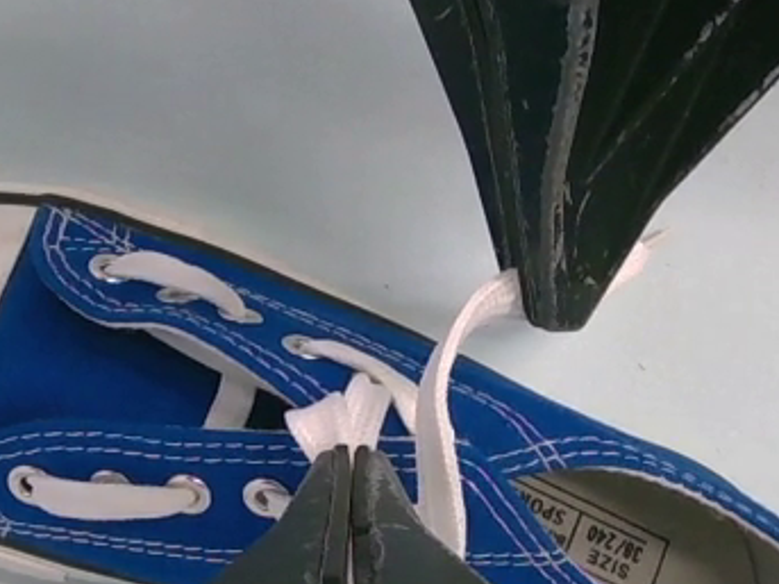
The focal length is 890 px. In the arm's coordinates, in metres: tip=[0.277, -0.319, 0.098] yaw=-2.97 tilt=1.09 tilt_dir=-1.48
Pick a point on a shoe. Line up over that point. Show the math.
Shoe: pixel (66, 387)
Going straight down, the gripper lands at: (304, 503)
Offset right in the image ~ -0.054 m
Offset up in the image ~ 0.022 m
Image right, in the arm's axes = (cos(yaw), sin(yaw)) = (cos(-2.97), sin(-2.97)) = (-0.985, -0.171)
Image up, in the arm's axes = (-sin(yaw), cos(yaw)) = (0.171, -0.985)
Move = offset right * image right + offset up * image up = -0.054 * (-0.985, -0.171) + 0.022 * (0.171, -0.985) = (0.057, -0.012) m
Target = tip + move = (0.277, -0.319) + (0.057, -0.012) = (0.334, -0.331) m
Length of the move = sqrt(0.057**2 + (-0.012)**2) = 0.058 m
Lined up before the move (within 0.02 m)? 0.058 >= 0.02, so no
